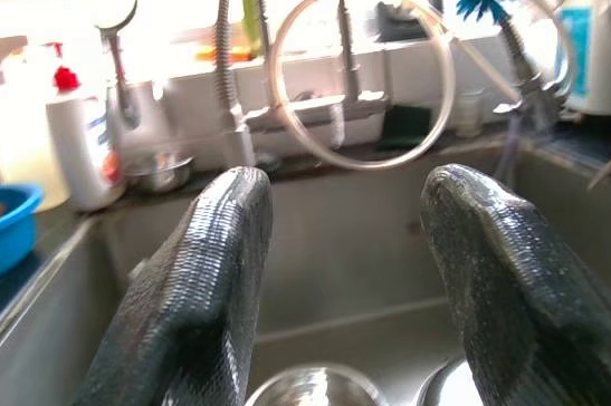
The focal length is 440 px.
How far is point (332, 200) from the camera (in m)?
0.568
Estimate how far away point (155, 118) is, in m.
0.561
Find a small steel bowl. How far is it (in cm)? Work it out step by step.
Pixel: (331, 392)
Opposite edges: (254, 393), (380, 393)
Size in pixels = 380 - 254 = 126 px
Physical size ≈ 13.3 cm
Depth = focal length * physical size / size in pixels = 440 * 13.3 / 126 = 46.4 cm
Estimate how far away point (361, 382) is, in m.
0.457
